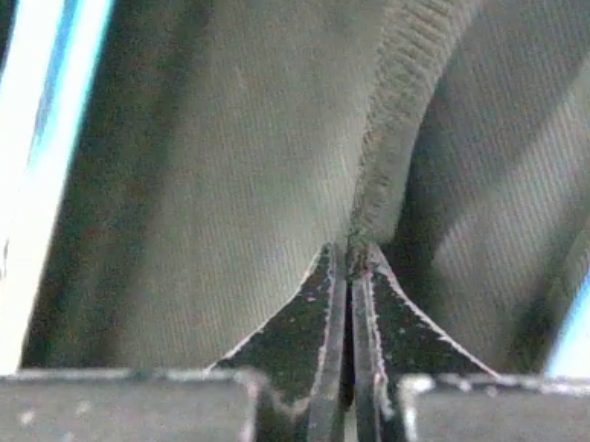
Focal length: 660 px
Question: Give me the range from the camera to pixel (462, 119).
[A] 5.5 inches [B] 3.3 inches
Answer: [A] 5.5 inches

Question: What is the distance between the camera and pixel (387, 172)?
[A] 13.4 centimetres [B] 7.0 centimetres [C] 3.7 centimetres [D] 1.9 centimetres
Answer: [A] 13.4 centimetres

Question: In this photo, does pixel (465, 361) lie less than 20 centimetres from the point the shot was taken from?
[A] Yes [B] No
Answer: [A] Yes

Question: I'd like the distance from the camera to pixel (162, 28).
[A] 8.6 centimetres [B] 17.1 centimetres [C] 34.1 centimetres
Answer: [B] 17.1 centimetres

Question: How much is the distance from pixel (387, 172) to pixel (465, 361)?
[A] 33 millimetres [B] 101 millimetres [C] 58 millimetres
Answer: [C] 58 millimetres

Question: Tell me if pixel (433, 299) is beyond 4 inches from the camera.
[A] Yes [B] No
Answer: [A] Yes

